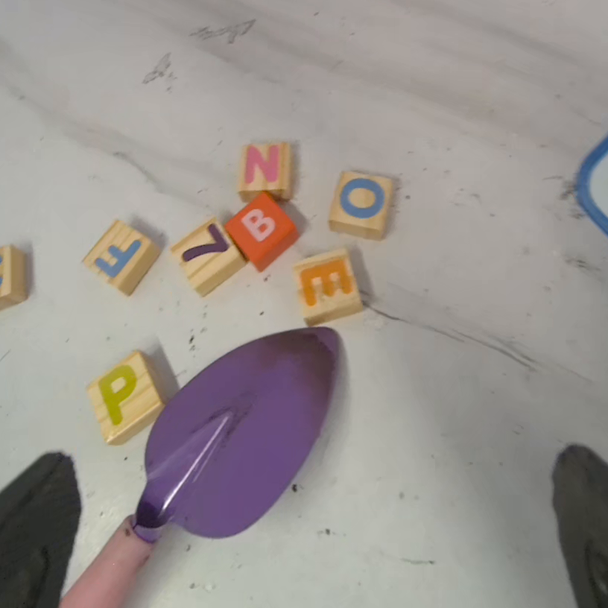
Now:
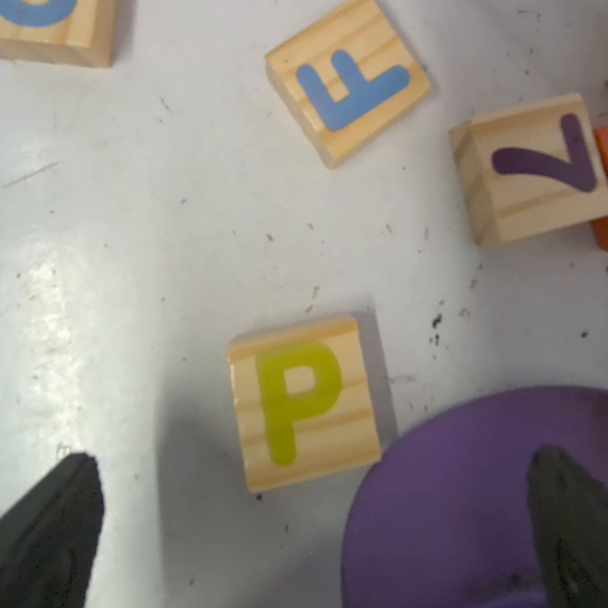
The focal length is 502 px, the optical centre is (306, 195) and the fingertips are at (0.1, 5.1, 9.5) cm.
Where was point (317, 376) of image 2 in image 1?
[125, 380]
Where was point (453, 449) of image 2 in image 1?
[196, 386]
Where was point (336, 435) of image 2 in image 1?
[138, 401]
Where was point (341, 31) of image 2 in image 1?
[109, 238]
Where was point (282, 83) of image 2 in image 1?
[92, 269]
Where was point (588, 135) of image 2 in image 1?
[220, 228]
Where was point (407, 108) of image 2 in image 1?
[148, 254]
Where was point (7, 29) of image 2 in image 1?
out of view
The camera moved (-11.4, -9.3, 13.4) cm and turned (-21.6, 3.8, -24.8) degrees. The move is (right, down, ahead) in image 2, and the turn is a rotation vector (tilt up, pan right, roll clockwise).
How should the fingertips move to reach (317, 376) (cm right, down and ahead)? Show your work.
In image 1: (125, 380)
Lens distortion: small
With the camera's turn undone = (125, 380) rotated by (21.6, -3.8, 24.8) degrees = (73, 93)
Shift in y = 93 - 376 = -283 px
Pixels from centre = 93 - 195 = -102 px
Depth = (focal length · move down - pixels from centre · move ahead) / shift = (502 · (-9.3) - (-102) · 13.4) / (-283) = (-4668.6 - (-1366.8)) / (-283) = -3301.8 / (-283) = 11.7 cm
Right of the camera ≈ 0.3 cm
Down from the camera ≈ 3.9 cm
Offset = (right, down, depth) - fingertips = (0.3, 3.9, 11.7) - (0.1, 5.1, 9.5) = (0.2, -1.2, 2.2) cm
Would the fingertips close on that exact spot? no
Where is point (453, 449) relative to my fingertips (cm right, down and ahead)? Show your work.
In image 1: (196, 386)
Lens distortion: small
With the camera's turn undone = (196, 386) rotated by (21.6, -3.8, 24.8) degrees = (139, 128)
Shift in y = 128 - 449 = -321 px
Pixels from centre = 128 - 195 = -67 px
Depth = (focal length · move down - pixels from centre · move ahead) / shift = (502 · (-9.3) - (-67) · 13.4) / (-321) = (-4668.6 - (-897.8)) / (-321) = -3770.8 / (-321) = 11.7 cm
Right of the camera ≈ 3.4 cm
Down from the camera ≈ 5.5 cm
Offset = (right, down, depth) - fingertips = (3.4, 5.5, 11.7) - (0.1, 5.1, 9.5) = (3.3, 0.4, 2.2) cm
Would the fingertips close on that exact spot? no
